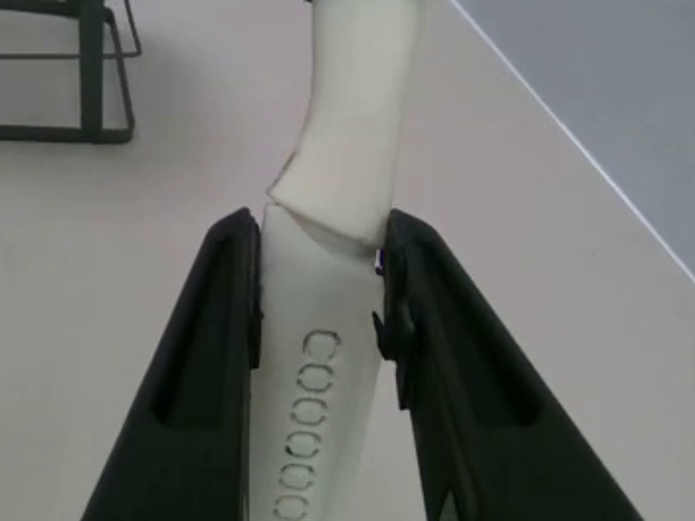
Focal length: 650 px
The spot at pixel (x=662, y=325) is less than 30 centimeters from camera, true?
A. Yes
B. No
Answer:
B
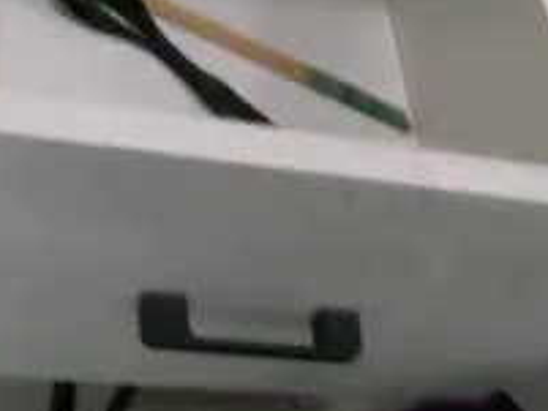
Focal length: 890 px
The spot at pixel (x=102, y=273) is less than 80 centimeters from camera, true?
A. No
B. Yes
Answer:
B
